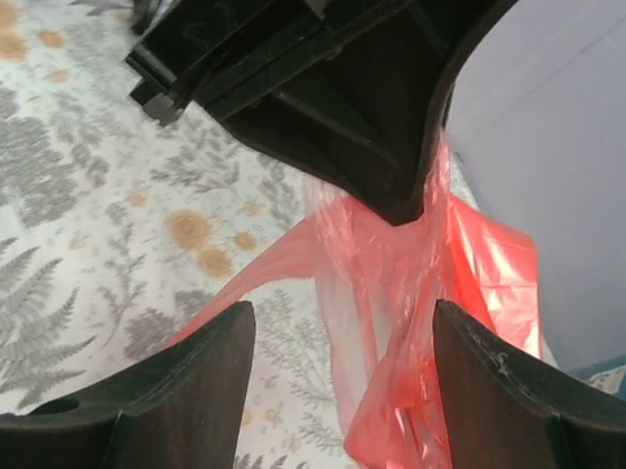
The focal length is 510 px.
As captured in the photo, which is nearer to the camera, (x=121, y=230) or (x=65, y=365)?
(x=65, y=365)

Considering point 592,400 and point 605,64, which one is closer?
point 592,400

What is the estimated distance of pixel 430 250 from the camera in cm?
16.4

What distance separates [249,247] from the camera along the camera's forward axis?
0.504 metres

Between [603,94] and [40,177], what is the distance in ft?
1.781

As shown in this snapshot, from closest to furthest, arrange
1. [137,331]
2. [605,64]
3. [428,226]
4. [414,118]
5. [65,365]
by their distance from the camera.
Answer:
[414,118] → [428,226] → [65,365] → [137,331] → [605,64]

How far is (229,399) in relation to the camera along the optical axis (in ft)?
0.389

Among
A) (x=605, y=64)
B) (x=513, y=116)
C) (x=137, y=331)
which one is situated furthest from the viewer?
(x=513, y=116)

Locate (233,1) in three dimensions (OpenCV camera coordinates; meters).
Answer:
(-0.014, -0.043, 0.096)

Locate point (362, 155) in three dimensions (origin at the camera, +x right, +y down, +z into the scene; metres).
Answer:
(0.015, -0.024, 0.153)

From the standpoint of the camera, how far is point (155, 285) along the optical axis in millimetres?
455

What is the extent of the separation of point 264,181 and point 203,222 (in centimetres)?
8.4

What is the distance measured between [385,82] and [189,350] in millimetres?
78

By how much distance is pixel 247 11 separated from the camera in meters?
0.096

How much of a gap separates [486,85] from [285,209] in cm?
29.8

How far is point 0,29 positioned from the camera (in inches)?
19.79

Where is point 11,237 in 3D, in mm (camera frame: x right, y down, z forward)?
(-244, 2, 428)

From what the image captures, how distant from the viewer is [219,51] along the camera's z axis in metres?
0.116

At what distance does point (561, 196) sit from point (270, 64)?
0.537 meters

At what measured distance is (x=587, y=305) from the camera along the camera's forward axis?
0.562 meters

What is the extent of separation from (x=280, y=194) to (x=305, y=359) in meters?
0.175

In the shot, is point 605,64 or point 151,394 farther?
point 605,64

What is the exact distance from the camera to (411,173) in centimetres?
15.4
